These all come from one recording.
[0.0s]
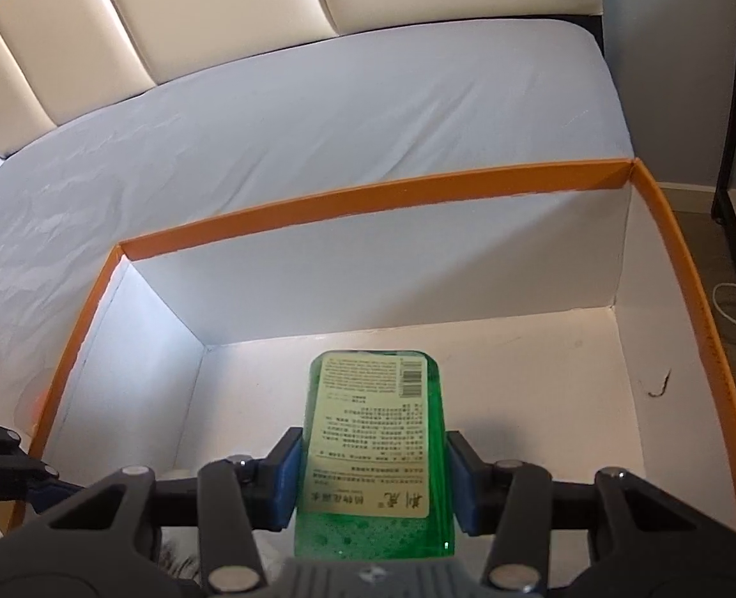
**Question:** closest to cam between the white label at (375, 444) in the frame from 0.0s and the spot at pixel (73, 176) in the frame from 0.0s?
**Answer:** the white label at (375, 444) in the frame from 0.0s

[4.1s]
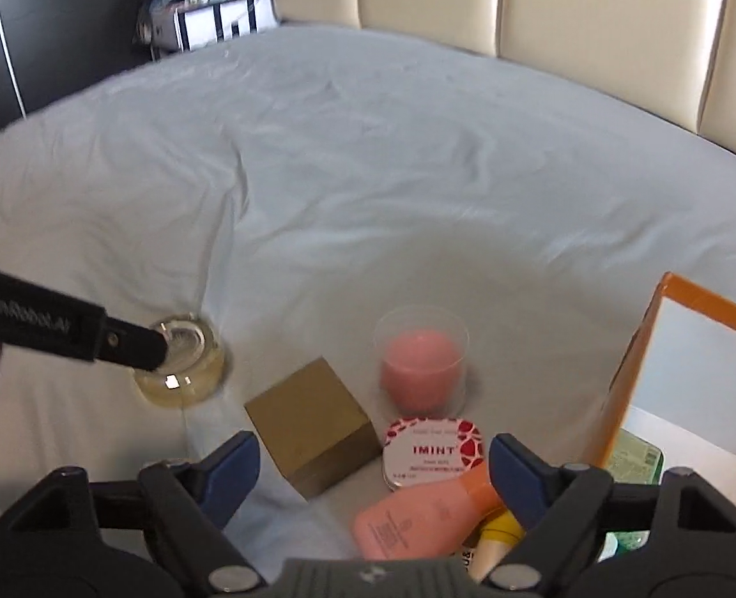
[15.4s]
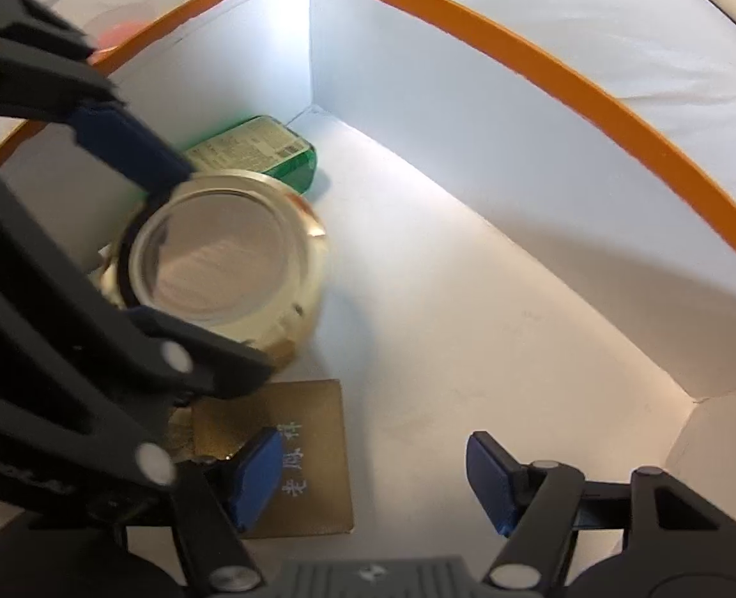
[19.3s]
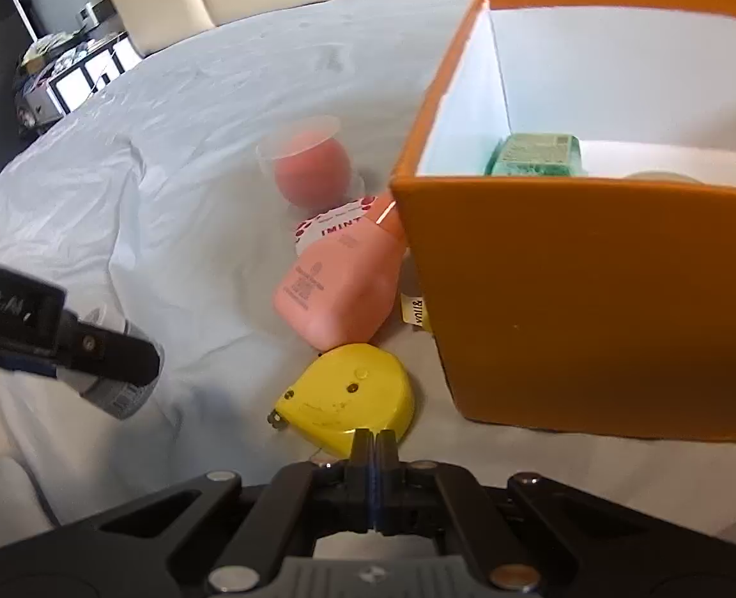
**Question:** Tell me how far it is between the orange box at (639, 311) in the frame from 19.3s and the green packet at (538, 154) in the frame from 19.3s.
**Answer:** 5.5 inches

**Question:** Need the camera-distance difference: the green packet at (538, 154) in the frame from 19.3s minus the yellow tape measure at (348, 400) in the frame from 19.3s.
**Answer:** 1.2 inches

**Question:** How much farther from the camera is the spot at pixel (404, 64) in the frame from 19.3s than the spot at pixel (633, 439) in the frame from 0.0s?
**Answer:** 11.0 inches

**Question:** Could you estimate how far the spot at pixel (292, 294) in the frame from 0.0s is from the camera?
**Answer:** 11.7 inches

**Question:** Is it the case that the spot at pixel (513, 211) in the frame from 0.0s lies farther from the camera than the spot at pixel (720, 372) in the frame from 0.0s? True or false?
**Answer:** true

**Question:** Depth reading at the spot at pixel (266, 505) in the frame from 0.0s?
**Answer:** 3.7 inches

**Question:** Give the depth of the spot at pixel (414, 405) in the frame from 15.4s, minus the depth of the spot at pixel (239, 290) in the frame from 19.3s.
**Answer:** -3.5 inches

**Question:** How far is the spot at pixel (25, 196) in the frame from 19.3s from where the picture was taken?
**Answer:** 27.6 inches

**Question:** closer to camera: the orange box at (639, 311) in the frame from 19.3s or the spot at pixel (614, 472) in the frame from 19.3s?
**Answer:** the orange box at (639, 311) in the frame from 19.3s

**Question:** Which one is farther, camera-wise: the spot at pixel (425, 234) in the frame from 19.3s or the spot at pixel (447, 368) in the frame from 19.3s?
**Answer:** the spot at pixel (447, 368) in the frame from 19.3s

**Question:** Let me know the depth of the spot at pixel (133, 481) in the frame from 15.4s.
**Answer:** 2.5 inches

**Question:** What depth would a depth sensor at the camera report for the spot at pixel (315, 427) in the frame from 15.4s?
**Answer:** 6.6 inches

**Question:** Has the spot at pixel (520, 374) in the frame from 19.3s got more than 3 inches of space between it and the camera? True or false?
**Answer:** true

